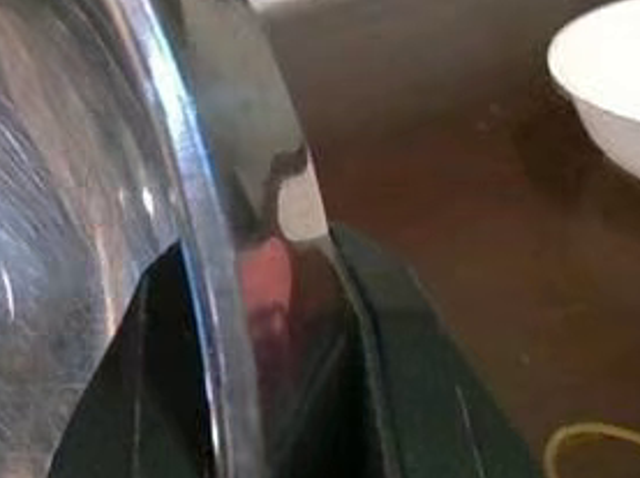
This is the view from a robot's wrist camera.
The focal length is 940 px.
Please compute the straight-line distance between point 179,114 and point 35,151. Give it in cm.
6.2 centimeters.
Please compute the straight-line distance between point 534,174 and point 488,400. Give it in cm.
38.9 centimeters.
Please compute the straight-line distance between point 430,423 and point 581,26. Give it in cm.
44.5 centimeters.
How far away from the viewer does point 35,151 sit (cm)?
11.8 centimeters.
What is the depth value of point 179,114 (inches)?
2.5 inches.
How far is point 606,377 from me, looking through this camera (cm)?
34.6 centimeters.
